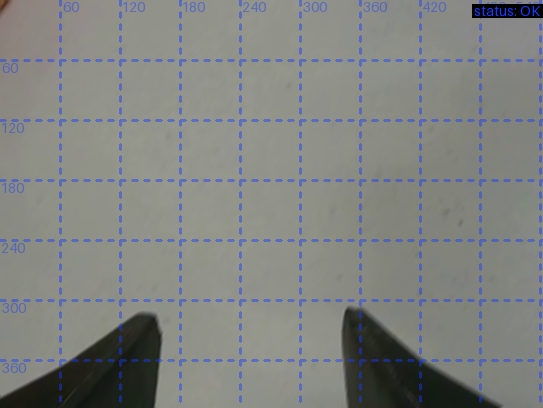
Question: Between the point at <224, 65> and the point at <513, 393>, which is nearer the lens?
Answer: The point at <513, 393>

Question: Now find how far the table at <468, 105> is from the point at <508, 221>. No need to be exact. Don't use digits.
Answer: Five centimetres

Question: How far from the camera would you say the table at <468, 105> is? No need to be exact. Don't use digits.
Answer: Twenty-three centimetres

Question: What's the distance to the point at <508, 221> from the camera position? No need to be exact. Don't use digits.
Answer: Twenty-one centimetres

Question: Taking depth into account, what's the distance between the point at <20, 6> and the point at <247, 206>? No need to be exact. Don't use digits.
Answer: Twenty-nine centimetres

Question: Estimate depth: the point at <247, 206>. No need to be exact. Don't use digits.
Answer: Twenty-nine centimetres

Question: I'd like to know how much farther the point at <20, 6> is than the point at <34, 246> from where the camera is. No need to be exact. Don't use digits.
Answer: Seven centimetres

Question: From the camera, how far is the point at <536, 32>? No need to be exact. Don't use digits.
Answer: Twenty-two centimetres

